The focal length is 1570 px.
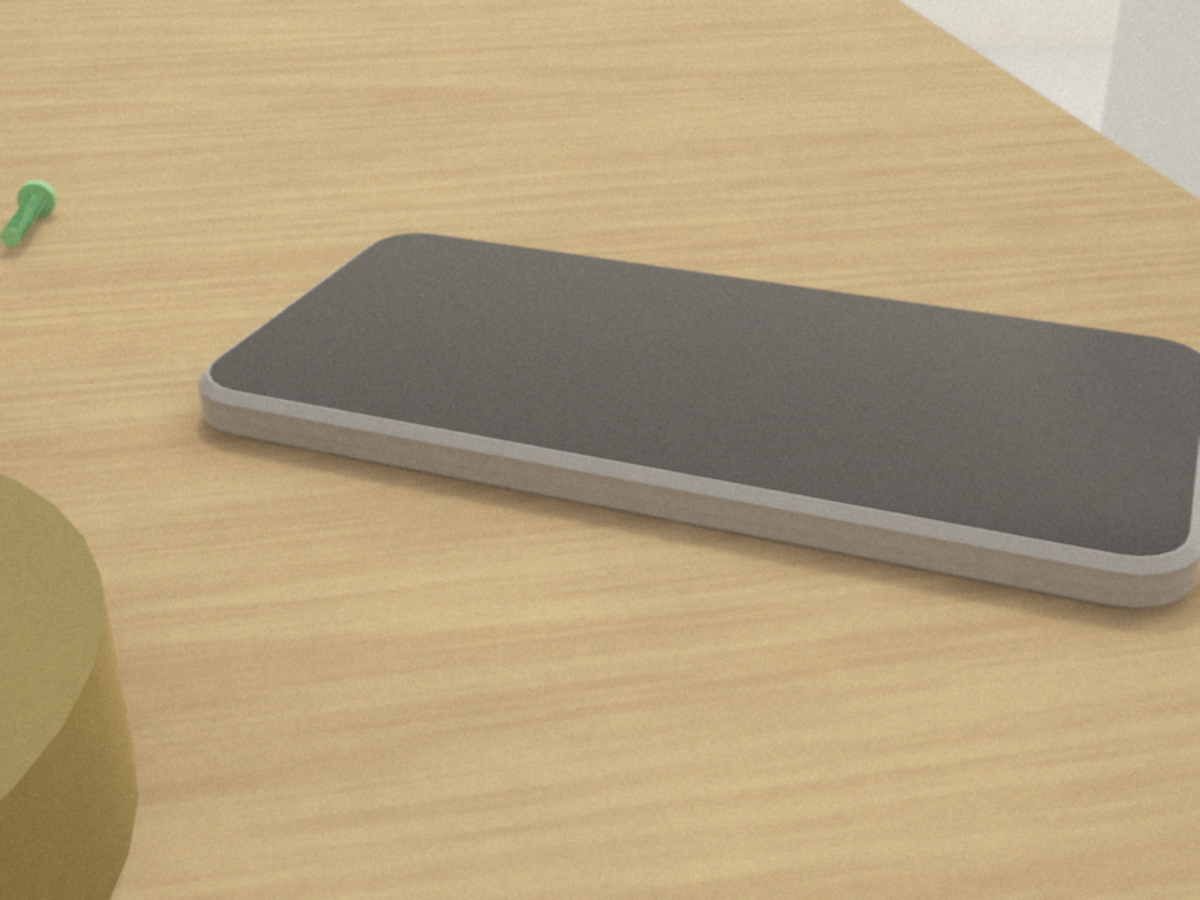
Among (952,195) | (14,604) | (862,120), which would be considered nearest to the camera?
(14,604)

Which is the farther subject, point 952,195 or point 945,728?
point 952,195

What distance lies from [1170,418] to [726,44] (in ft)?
0.807

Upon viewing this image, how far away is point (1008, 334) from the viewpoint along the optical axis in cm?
25.8

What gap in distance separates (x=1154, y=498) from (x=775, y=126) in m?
0.191

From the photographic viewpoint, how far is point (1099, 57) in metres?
2.917

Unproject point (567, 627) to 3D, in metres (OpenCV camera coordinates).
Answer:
(-0.004, 0.023, 0.201)

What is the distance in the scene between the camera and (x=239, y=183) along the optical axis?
13.63 inches

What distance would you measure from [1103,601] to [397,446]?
0.101m

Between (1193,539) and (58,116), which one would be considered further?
(58,116)

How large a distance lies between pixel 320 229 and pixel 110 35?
176 mm

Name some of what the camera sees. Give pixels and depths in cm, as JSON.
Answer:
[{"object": "phone", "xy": [746, 411], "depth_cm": 23.4}]

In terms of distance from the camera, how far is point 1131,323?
28.1 centimetres

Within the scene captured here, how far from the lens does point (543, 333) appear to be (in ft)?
0.847

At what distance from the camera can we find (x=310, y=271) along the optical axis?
0.303 meters

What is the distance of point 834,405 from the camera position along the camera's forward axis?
23.6 centimetres

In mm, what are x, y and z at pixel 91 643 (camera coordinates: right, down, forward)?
(-51, 19, 157)

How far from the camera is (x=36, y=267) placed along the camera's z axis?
0.305 m
